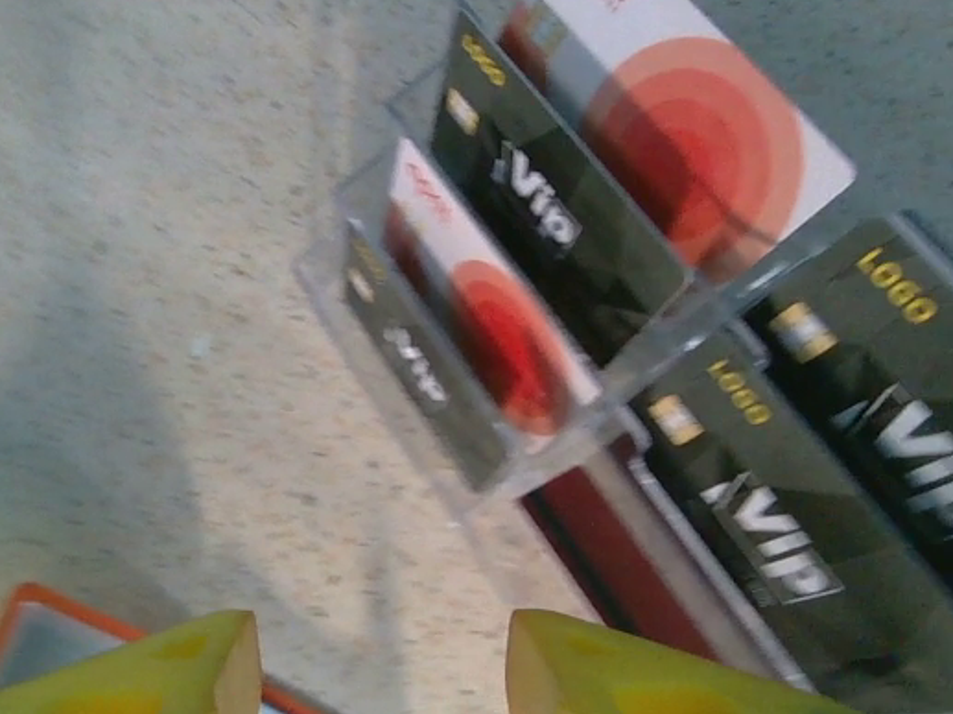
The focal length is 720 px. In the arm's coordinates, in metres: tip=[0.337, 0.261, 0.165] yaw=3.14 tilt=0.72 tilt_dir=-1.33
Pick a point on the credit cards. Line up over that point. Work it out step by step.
Credit cards: pixel (517, 281)
Where the gripper would land: (477, 587)
Error right in the image ≈ 0.019 m
Error up in the image ≈ 0.076 m
Image right, in the arm's axes = (cos(yaw), sin(yaw)) = (cos(3.14), sin(3.14)) = (-1.000, 0.002)
Image up, in the arm's axes = (-sin(yaw), cos(yaw)) = (-0.002, -1.000)
Move = error right · image right + error up · image up = 0.019 · (-1.000, 0.002) + 0.076 · (-0.002, -1.000) = (-0.019, -0.076) m
Goal = tip + move = (0.337, 0.261) + (-0.019, -0.076) = (0.318, 0.185) m
Distance to move = √((-0.019)² + (-0.076)²) = 0.078 m
Lined up already (within 0.02 m)? 0.078 ≥ 0.02, so no
